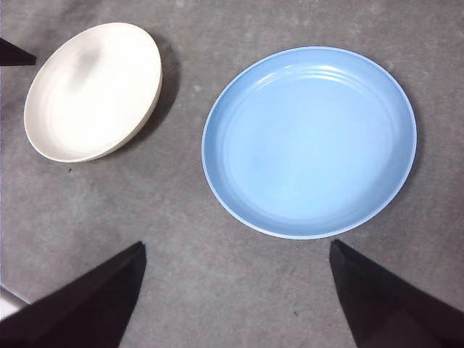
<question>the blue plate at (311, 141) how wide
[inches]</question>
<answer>About 8 inches.</answer>
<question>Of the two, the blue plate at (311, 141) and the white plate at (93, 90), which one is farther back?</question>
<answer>Farther: the white plate</answer>
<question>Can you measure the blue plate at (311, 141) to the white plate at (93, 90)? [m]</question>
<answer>Somewhere around 0.30 meters.</answer>
